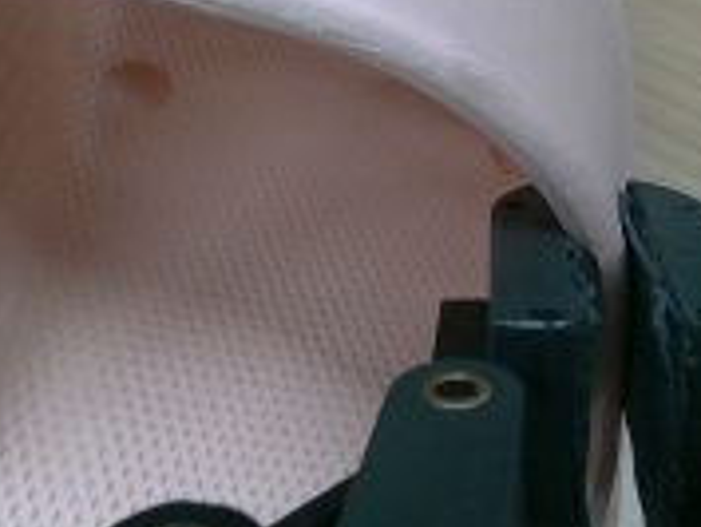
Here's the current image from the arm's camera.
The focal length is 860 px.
The point at (160, 382) vs the point at (457, 386): is the first one nearer the camera?
A: No B: Yes
=> A
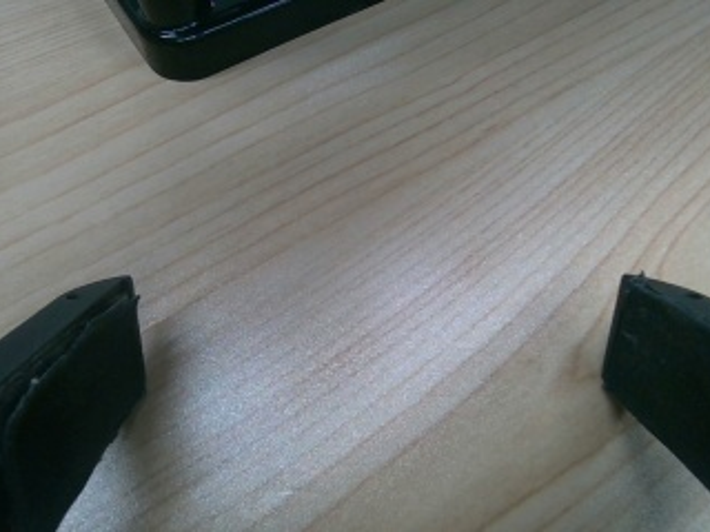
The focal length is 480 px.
The point at (353, 484) vs the point at (449, 129): is the first one nearer the camera?
A: No B: Yes
=> B
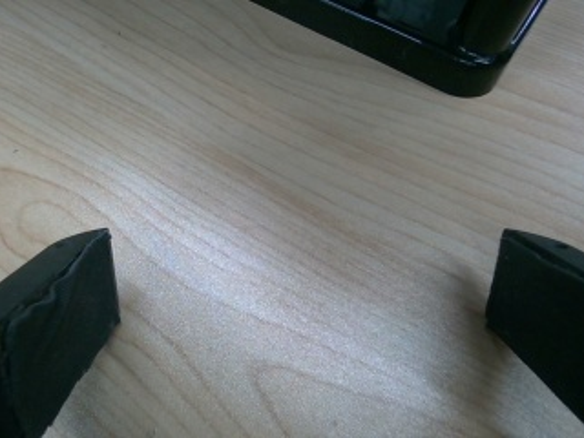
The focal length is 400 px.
The point at (358, 360) vs the point at (95, 126): is the first one nearer the camera?
A: Yes B: No
=> A
